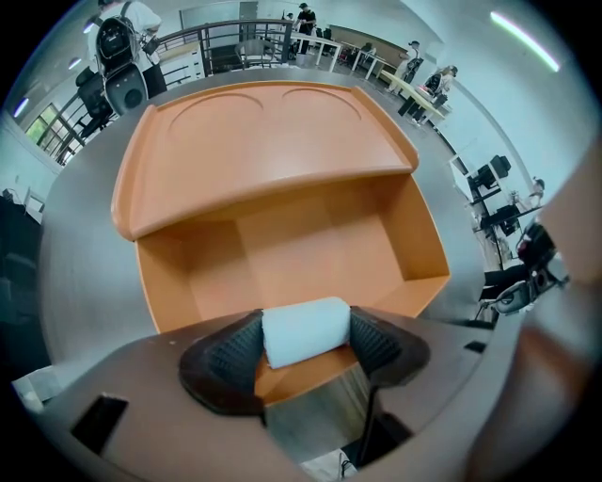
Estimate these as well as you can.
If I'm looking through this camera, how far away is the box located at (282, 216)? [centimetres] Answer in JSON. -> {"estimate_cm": 14.6}
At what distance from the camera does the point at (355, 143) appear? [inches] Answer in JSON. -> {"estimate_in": 4.4}
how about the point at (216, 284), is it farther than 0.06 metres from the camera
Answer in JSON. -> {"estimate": true}
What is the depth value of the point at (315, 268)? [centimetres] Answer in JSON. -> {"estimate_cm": 14.3}
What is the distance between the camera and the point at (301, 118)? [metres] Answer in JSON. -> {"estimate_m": 0.108}
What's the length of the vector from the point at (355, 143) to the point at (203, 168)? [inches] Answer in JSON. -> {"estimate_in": 4.9}
